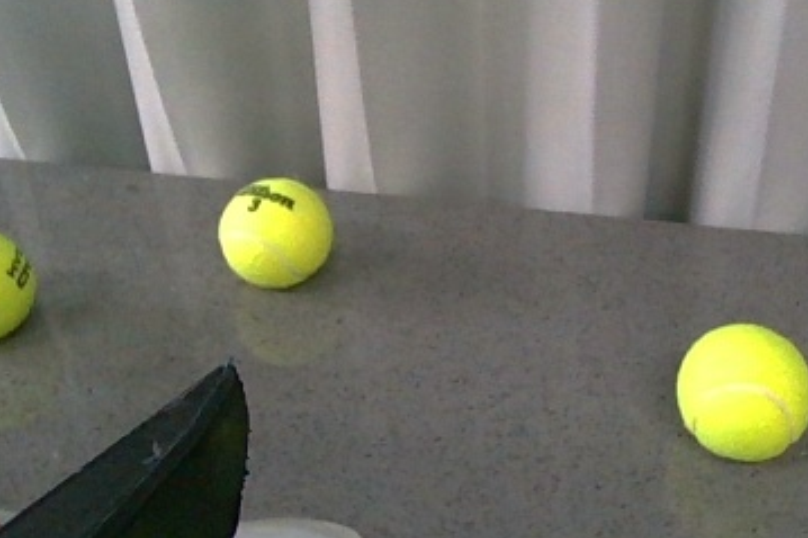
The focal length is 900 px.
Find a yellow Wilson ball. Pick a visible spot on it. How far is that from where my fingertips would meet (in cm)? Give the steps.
Where the fingertips would meet: pixel (602, 396), depth ≈ 10.0 cm
Yellow Wilson ball: pixel (273, 230), depth ≈ 54.9 cm
Forward = object depth − fingertip depth = 54.9 − 10.0 = 44.9 cm
Right of the fingertips ≈ -16.6 cm
Down from the fingertips ≈ -0.1 cm
Straight-line distance = √(forward² + right² + down²) = √(44.9² + (-16.6)² + (-0.1)²) = 47.9 cm
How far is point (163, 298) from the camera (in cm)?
57.5
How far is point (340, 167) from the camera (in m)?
0.691
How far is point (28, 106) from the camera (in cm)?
70.1
